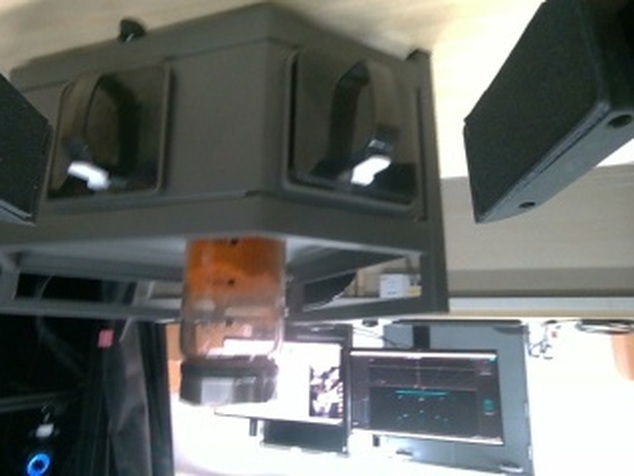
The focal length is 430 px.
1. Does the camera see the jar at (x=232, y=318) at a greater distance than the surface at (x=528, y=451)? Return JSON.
{"value": false}
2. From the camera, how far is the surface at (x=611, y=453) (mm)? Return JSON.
{"value_mm": 3247}
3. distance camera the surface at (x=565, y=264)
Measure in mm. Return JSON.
{"value_mm": 1437}
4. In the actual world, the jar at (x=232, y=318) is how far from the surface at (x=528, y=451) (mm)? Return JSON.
{"value_mm": 3922}
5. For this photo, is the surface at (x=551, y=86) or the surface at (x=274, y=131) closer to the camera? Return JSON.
{"value": "surface at (x=551, y=86)"}
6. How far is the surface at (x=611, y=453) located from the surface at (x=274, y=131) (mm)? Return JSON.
{"value_mm": 4106}
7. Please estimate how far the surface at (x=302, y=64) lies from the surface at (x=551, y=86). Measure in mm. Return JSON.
{"value_mm": 183}
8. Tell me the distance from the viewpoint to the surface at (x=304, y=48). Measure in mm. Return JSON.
{"value_mm": 240}
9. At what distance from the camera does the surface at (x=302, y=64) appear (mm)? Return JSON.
{"value_mm": 230}
